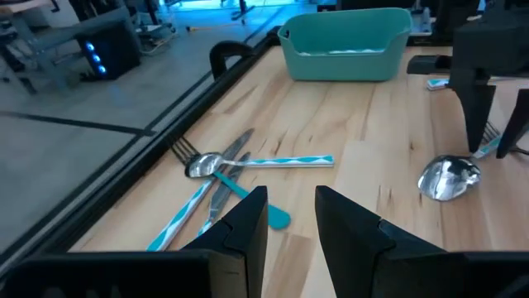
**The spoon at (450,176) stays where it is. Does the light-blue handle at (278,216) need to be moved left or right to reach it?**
Right

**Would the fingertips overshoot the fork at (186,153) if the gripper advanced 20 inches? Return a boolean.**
True

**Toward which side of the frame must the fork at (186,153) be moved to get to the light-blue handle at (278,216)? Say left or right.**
Right

